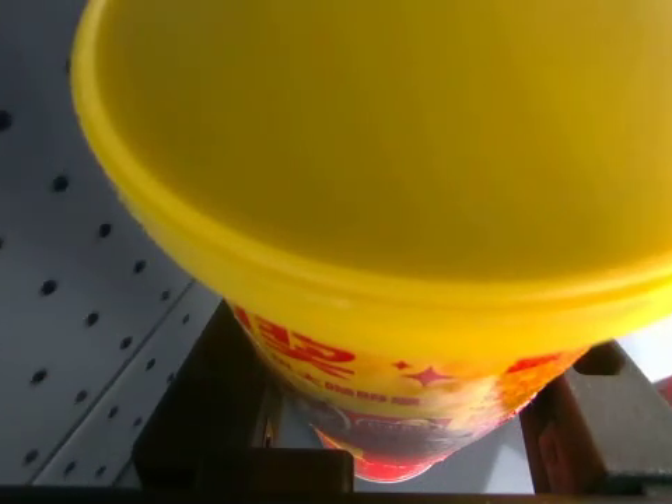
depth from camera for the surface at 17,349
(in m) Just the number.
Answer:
0.144
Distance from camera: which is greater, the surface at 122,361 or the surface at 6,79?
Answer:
surface at 122,361
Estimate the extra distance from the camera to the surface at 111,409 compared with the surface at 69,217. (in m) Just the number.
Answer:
0.053
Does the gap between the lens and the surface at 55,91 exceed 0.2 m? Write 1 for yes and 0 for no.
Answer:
0
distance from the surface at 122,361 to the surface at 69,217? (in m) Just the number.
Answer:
0.072
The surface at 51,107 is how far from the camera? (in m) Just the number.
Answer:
0.124
